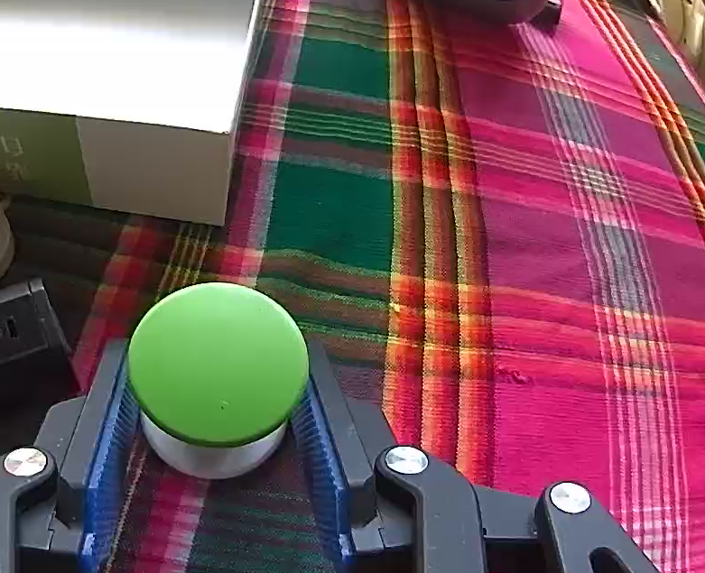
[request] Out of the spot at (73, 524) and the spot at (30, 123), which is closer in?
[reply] spot at (73, 524)
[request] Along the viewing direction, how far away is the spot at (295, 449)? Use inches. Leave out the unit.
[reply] 4.9
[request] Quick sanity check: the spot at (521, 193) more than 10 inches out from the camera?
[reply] no
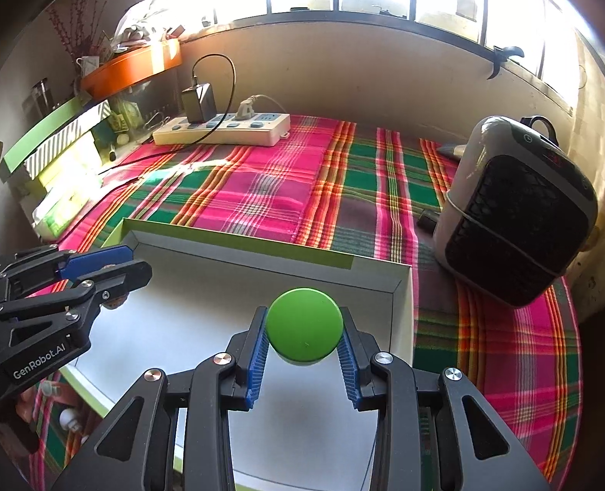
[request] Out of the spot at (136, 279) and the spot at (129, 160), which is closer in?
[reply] spot at (136, 279)
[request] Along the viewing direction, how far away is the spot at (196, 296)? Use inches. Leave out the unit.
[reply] 6.3
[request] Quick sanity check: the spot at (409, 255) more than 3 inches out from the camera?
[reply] yes
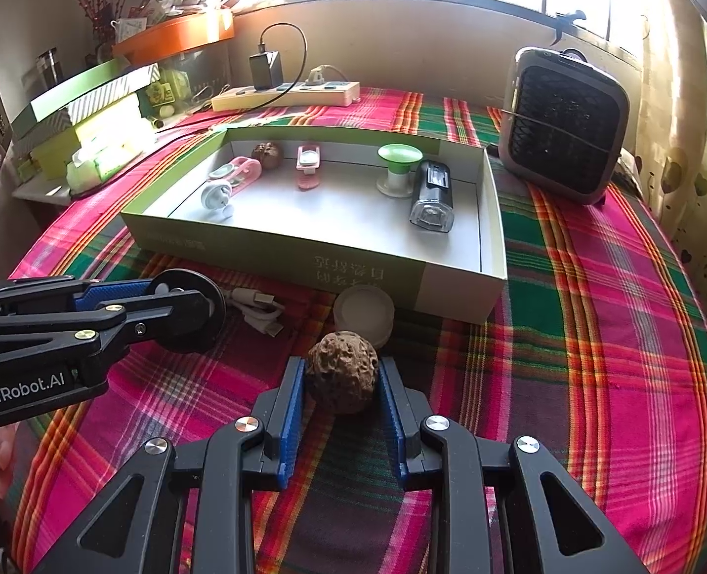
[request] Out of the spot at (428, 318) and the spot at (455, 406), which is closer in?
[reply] spot at (455, 406)
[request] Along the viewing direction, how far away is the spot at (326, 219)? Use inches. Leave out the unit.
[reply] 7.9
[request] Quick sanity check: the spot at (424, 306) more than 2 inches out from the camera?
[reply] yes
